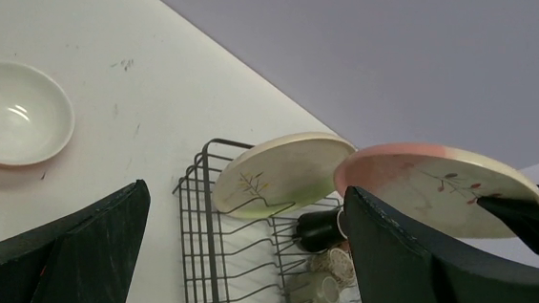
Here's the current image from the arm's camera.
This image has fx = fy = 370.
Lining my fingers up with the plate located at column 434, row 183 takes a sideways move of 17 centimeters right.
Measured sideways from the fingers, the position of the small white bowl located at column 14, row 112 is 27 centimeters left.
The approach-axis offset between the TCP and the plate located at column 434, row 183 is 12 centimeters.
